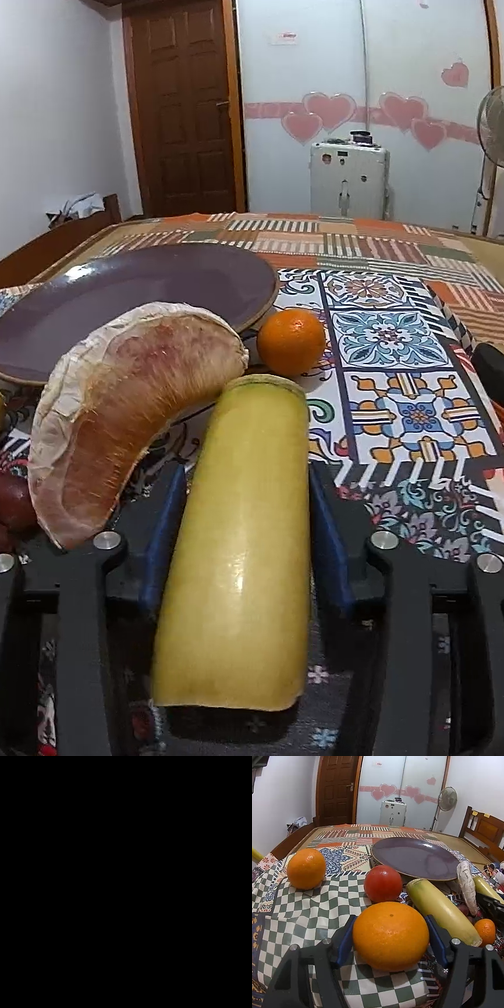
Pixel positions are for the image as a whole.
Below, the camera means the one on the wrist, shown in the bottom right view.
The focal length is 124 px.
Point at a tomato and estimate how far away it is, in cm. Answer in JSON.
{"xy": [382, 883], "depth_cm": 13.7}
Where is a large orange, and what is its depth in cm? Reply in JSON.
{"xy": [390, 935], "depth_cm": 7.5}
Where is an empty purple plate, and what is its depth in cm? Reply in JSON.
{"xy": [414, 858], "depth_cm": 25.8}
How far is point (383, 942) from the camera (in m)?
0.07
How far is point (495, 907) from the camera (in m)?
0.13
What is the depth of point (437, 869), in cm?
23.3
